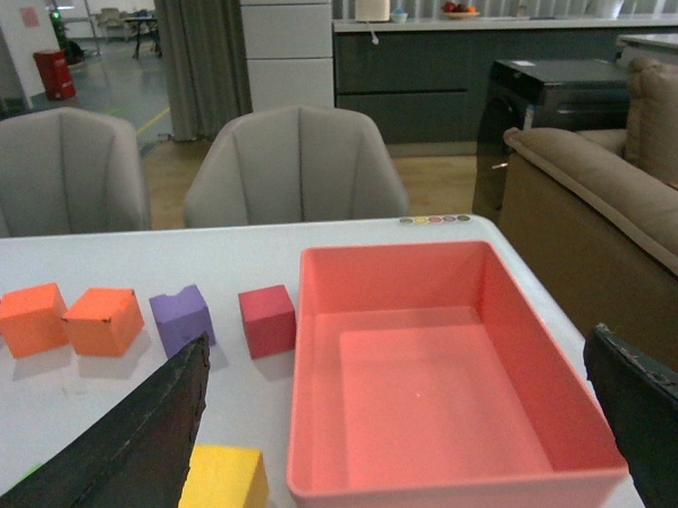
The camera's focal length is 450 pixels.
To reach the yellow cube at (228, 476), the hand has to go left.
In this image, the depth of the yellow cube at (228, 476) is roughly 34.9 cm.
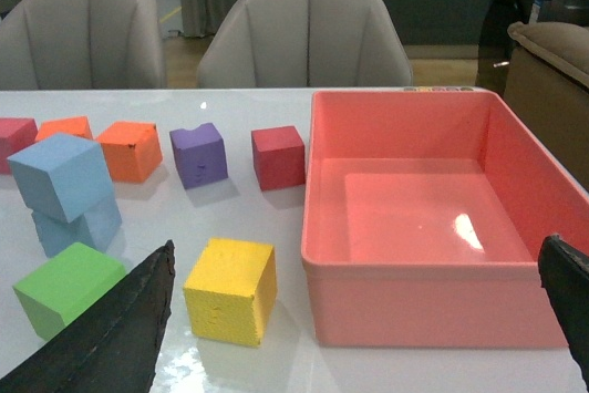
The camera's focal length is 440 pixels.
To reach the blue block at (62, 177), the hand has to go left.
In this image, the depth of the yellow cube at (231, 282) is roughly 35.3 cm.
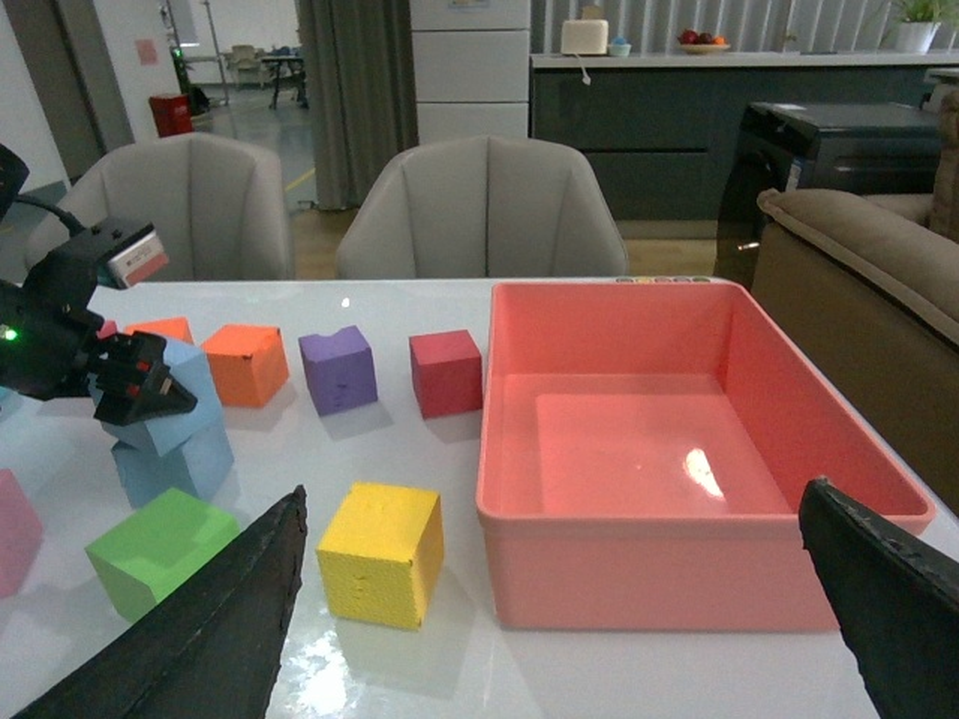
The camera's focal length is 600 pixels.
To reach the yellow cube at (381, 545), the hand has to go left.
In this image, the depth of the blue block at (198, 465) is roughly 46.0 cm.
